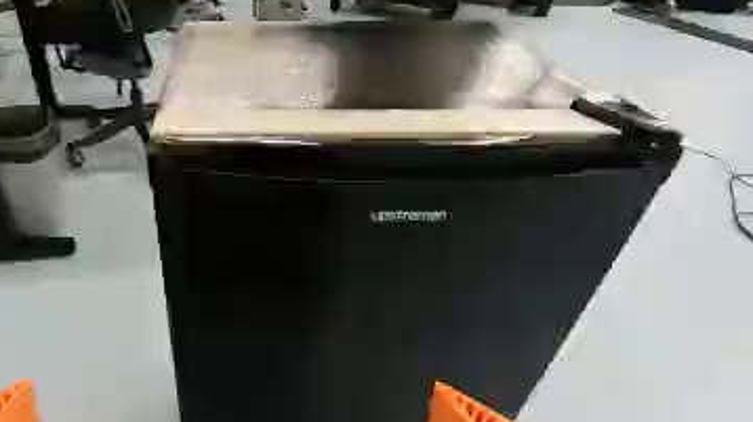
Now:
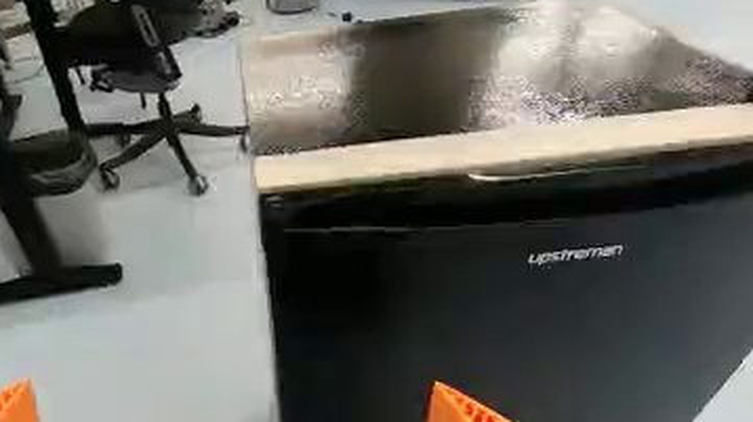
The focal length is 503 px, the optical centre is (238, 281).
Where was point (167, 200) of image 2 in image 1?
[129, 184]
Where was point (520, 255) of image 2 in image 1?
[371, 213]
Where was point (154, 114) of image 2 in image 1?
[126, 101]
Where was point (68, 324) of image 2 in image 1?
[15, 289]
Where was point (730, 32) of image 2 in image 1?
[676, 86]
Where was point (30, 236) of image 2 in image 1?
out of view
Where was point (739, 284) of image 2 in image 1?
[561, 262]
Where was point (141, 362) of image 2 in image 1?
[82, 329]
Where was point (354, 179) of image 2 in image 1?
[238, 135]
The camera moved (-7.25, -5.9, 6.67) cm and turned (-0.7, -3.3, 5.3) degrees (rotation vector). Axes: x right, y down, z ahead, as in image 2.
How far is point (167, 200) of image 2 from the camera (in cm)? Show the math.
Match in image 1: (129, 184)
Lens distortion: small
With the camera's turn undone = (129, 184) rotated by (0.7, 3.3, -5.3) degrees = (150, 188)
Disparity in x = 150 − 167 = -17 px
Pixels from centre = 150 − 238 = -88 px
Depth = (focal length × move right − pixels from centre × move ahead) / disparity = (503 × (-7.25) − (-88) × 6.67) / (-17) = (-3646.75 − (-586.96)) / (-17) = -3059.79 / (-17) = 180.0 cm
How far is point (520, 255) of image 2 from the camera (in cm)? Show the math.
Match in image 1: (371, 213)
Lens distortion: small
With the camera's turn undone = (371, 213) rotated by (0.7, 3.3, -5.3) degrees = (395, 192)
Disparity in x = 395 − 520 = -125 px
Pixels from centre = 395 − 238 = 157 px
Depth = (focal length × move right − pixels from centre × move ahead) / disparity = (503 × (-7.25) − 157 × 6.67) / (-125) = (-3646.75 − 1047.19) / (-125) = -4693.94 / (-125) = 37.6 cm
